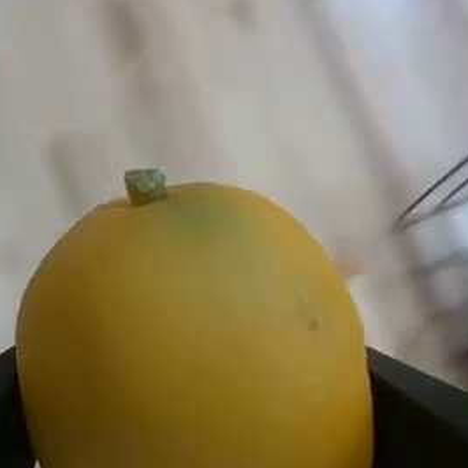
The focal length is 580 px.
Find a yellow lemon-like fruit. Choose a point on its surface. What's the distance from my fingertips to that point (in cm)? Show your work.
Where the fingertips would meet: at (208, 377), depth: about 10.9 cm
Yellow lemon-like fruit: at (194, 387), depth: about 7.4 cm
Ahead = object depth - fingertip depth = 7.4 - 10.9 = -3.5 cm
Right of the fingertips: about -0.5 cm
Down from the fingertips: about -0.5 cm
Straight-line distance = sqrt(ahead^2 + right^2 + down^2) = sqrt((-3.5)^2 + (-0.5)^2 + (-0.5)^2) = 3.6 cm
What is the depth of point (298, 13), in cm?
31.4
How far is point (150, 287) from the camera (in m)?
0.077
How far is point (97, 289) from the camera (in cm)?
8.0
